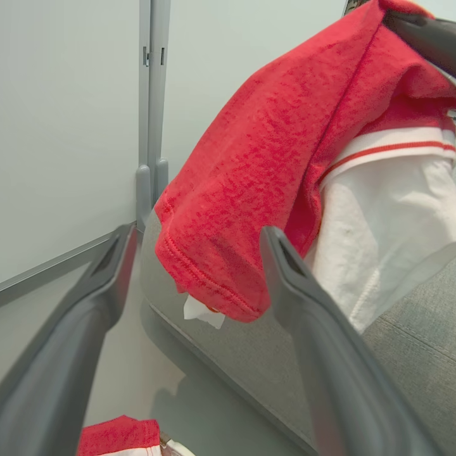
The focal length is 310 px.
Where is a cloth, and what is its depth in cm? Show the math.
Pixel: (351, 87)
Opposite edges: (171, 275), (410, 48)
Span in the image = √((410 - 171)² + (275 - 48)²) = 330 px
True span ≈ 19.1 cm
Depth = focal length × true span / span in the image = 310 × 19.1 / 330 = 17.9 cm
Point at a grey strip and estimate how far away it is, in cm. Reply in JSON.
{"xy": [21, 279], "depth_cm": 66.1}
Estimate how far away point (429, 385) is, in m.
0.291
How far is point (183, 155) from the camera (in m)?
0.892
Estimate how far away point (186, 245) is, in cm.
21.0
